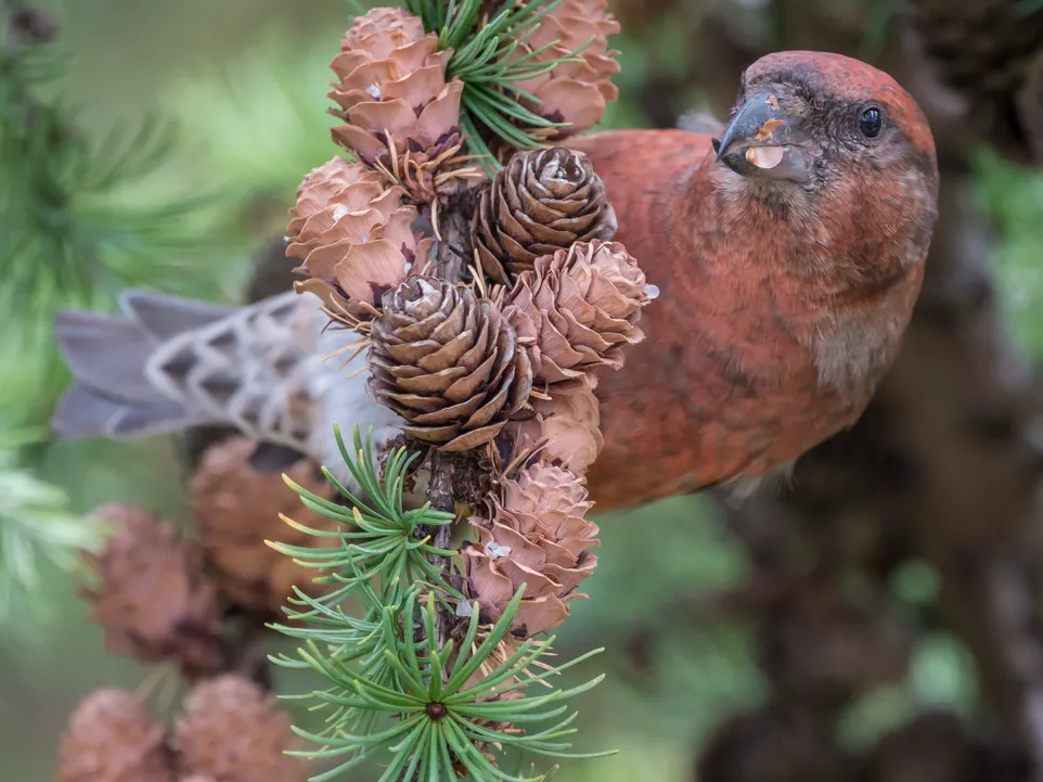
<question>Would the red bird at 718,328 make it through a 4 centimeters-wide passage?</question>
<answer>no</answer>
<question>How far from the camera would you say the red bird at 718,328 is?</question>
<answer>about 30.8 centimeters</answer>
